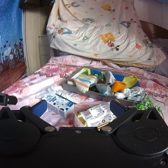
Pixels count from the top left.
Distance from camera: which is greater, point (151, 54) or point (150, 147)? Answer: point (151, 54)
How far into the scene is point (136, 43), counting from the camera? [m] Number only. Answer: 0.638
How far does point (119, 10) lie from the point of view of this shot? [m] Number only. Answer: 0.803
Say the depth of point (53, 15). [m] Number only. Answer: 0.773
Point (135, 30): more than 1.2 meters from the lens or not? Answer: no
